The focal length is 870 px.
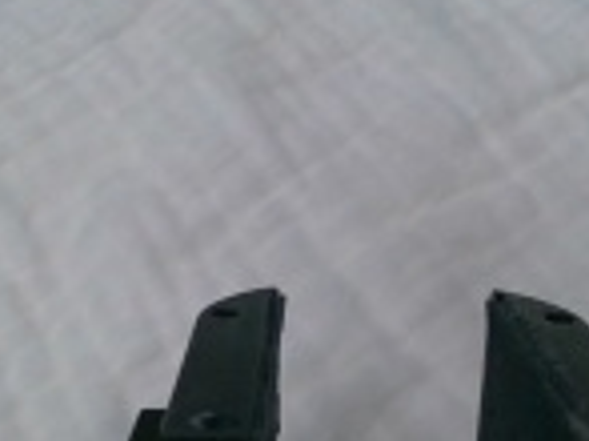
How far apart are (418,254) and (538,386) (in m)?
0.081

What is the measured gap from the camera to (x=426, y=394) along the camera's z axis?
147mm

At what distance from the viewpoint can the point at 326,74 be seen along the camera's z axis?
0.187m

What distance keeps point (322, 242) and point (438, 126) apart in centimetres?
3.6

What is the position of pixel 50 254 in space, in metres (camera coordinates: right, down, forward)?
(-0.046, 0.007, 0.165)

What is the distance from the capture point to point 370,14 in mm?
196

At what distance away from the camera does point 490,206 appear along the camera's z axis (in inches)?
6.61

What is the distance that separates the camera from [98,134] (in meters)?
0.180

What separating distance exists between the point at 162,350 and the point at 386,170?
57 mm

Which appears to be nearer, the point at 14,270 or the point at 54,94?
the point at 14,270

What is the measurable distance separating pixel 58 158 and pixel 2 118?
0.017 meters

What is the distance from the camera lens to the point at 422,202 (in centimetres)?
16.9

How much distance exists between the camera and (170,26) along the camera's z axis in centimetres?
19.6

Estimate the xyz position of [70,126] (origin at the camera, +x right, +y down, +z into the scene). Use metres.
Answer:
(-0.046, -0.019, 0.181)

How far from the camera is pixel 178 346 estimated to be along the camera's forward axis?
154 mm

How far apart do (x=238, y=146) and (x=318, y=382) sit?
5.3 centimetres

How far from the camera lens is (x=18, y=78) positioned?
18.9 centimetres

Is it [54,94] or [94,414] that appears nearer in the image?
[94,414]

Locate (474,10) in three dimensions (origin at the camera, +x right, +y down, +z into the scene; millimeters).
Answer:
(40, -46, 196)

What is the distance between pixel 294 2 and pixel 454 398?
98mm

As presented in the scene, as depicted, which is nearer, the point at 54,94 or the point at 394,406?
the point at 394,406
